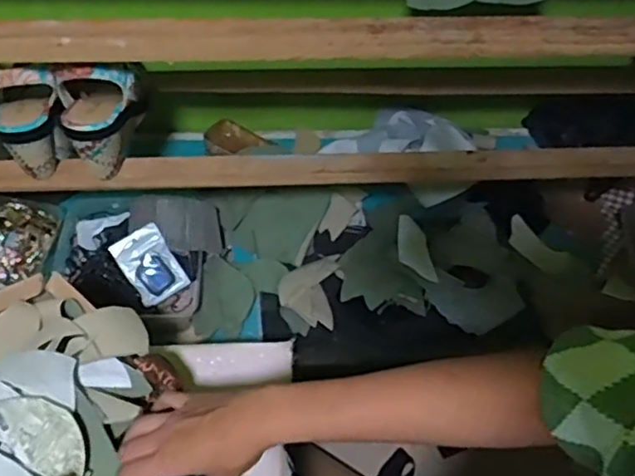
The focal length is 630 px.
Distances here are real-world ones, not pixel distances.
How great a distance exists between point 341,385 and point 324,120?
75.2 centimetres

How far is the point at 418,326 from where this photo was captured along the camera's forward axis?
3.038ft

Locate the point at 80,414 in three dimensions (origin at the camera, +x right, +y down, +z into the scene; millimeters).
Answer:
(-206, 153, 550)

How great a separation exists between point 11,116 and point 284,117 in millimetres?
592

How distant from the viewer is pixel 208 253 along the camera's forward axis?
0.891 m

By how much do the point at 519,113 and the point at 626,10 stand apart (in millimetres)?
244

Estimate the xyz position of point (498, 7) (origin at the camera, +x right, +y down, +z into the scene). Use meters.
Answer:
(0.207, -0.266, 0.724)

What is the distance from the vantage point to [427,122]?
1087 mm

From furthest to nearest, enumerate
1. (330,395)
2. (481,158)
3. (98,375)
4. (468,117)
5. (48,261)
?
(468,117), (48,261), (481,158), (98,375), (330,395)

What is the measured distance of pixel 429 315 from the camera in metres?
0.936

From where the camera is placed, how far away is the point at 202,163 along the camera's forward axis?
0.729m

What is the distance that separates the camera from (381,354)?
0.902 meters

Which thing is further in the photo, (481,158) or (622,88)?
(622,88)

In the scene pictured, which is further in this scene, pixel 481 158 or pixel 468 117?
pixel 468 117

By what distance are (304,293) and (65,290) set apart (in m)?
0.364

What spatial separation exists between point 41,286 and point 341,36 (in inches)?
15.20

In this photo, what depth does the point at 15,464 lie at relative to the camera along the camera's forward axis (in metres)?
0.514

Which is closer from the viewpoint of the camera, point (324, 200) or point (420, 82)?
point (420, 82)

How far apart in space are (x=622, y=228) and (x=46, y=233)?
885 mm

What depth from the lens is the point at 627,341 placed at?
0.396 meters

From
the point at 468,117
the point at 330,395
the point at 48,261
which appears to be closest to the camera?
the point at 330,395

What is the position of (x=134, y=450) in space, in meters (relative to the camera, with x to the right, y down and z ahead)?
(-0.152, 0.174, 0.526)

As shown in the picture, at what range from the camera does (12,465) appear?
1.684ft
